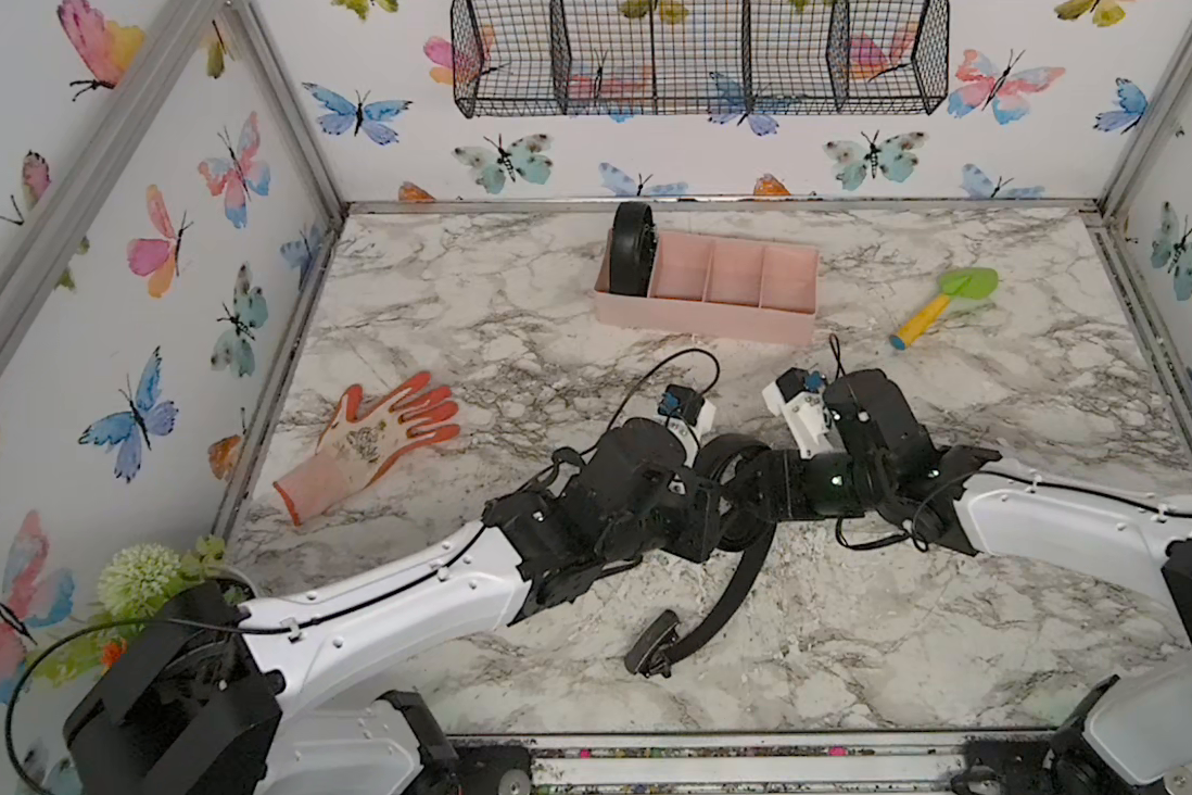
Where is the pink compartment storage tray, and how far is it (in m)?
(717, 285), 1.144 m
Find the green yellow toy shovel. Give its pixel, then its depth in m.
(966, 285), 1.117 m
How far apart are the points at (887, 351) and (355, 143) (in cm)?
80.3
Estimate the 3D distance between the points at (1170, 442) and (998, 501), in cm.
52.4
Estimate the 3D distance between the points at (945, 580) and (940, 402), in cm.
22.6
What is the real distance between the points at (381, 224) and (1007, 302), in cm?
90.7
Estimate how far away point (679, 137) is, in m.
1.212
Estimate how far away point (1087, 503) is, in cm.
55.4
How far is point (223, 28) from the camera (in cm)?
98.9
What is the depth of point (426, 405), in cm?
99.9
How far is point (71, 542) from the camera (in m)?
0.735
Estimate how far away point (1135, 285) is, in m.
1.197
